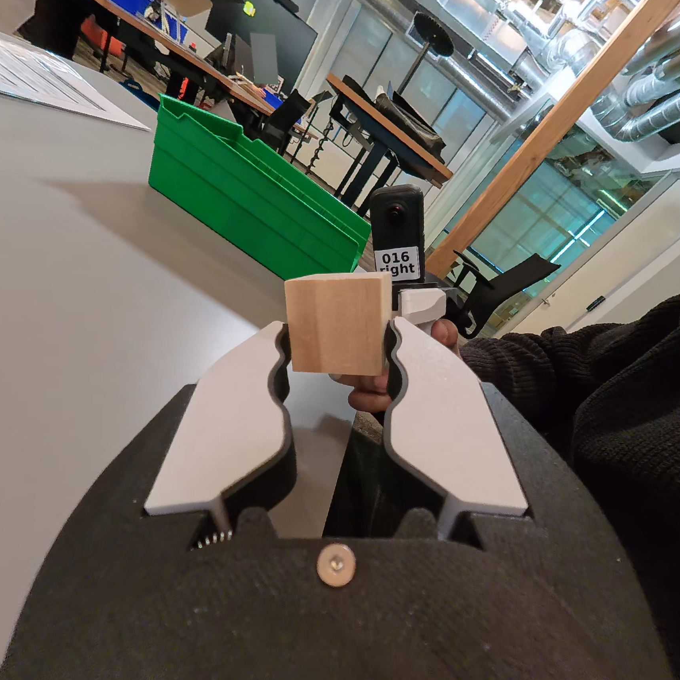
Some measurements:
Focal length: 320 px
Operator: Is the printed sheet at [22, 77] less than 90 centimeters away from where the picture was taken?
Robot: yep
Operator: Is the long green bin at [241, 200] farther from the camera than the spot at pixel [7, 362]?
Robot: yep
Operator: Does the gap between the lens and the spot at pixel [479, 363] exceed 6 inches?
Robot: yep
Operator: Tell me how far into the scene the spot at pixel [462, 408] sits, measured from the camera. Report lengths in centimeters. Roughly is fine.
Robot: 8
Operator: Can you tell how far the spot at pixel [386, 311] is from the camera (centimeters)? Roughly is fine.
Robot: 13
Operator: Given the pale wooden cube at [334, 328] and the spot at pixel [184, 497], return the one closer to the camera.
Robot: spot at pixel [184, 497]
